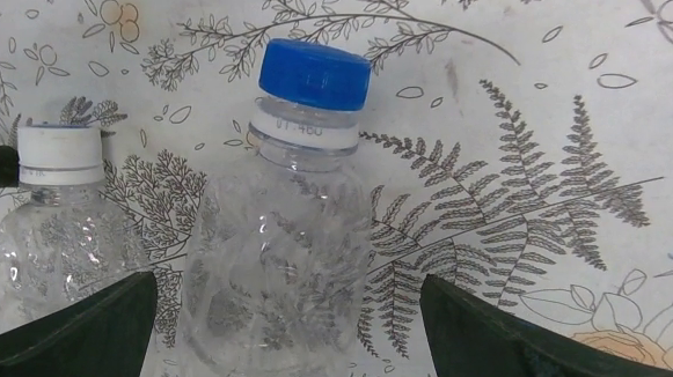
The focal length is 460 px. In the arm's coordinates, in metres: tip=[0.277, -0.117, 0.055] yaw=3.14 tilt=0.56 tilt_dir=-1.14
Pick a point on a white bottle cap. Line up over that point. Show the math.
White bottle cap: at (59, 156)
Spot straight below the gripper: (315, 242)
Error right in the image ~ -0.092 m
Error up in the image ~ 0.036 m
Image right, in the arm's axes = (cos(yaw), sin(yaw)) = (cos(3.14), sin(3.14)) = (-1.000, 0.002)
Image up, in the arm's axes = (-sin(yaw), cos(yaw)) = (-0.002, -1.000)
Move = error right * image right + error up * image up = -0.092 * (-1.000, 0.002) + 0.036 * (-0.002, -1.000) = (0.092, -0.036) m
Target = tip + move = (0.277, -0.117) + (0.092, -0.036) = (0.369, -0.153) m
Distance to move = sqrt(0.092**2 + (-0.036)**2) = 0.099 m
Lined up to begin with (within 0.02 m)? 0.099 >= 0.02, so no
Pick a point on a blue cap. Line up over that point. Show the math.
Blue cap: at (306, 73)
Spot straight below the gripper: (315, 242)
Error right in the image ~ 0.007 m
Error up in the image ~ 0.067 m
Image right, in the arm's axes = (cos(yaw), sin(yaw)) = (cos(3.14), sin(3.14)) = (-1.000, 0.002)
Image up, in the arm's axes = (-sin(yaw), cos(yaw)) = (-0.002, -1.000)
Move = error right * image right + error up * image up = 0.007 * (-1.000, 0.002) + 0.067 * (-0.002, -1.000) = (-0.007, -0.067) m
Target = tip + move = (0.277, -0.117) + (-0.007, -0.067) = (0.270, -0.184) m
Distance to move = sqrt((-0.007)**2 + (-0.067)**2) = 0.067 m
Lined up to begin with (within 0.02 m)? 0.067 >= 0.02, so no
